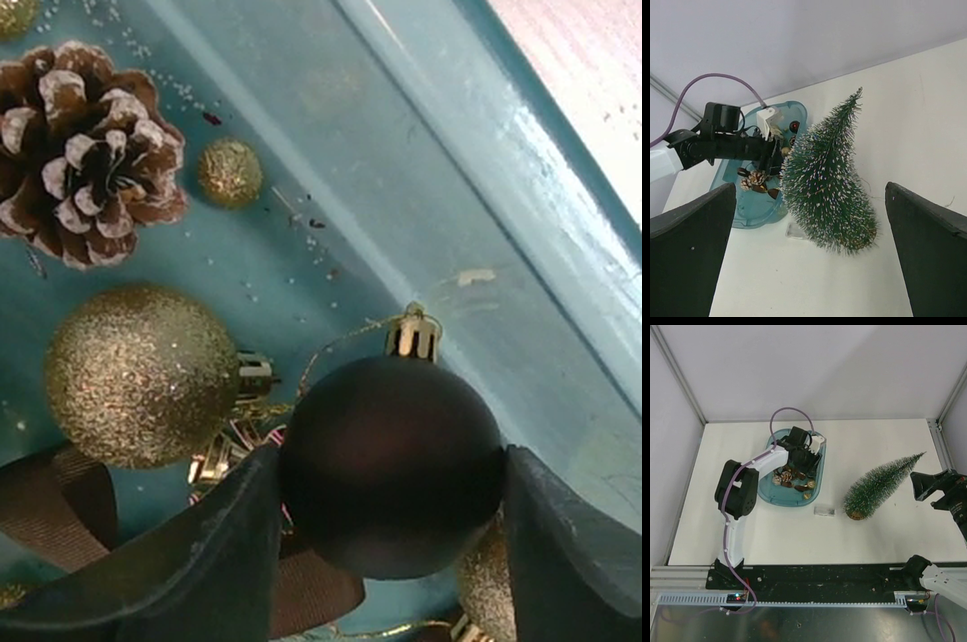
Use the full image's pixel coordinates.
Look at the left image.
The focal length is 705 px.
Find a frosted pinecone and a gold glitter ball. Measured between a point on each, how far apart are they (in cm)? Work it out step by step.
Frosted pinecone: at (69, 126), depth: about 12.1 cm
Gold glitter ball: at (143, 374), depth: about 13.4 cm
Gap in the image plane: about 4.4 cm
Depth gap = 13.4 - 12.1 = 1.3 cm
Straight-line distance = sqrt(gap in the image plane^2 + depth gap^2) = sqrt(4.4^2 + 1.3^2) = 4.6 cm
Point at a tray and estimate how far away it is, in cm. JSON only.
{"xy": [544, 211], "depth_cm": 17.0}
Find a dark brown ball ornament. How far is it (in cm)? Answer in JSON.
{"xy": [395, 463], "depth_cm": 13.0}
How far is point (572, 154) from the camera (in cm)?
16.8
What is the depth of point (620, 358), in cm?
18.3
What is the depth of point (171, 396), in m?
0.136
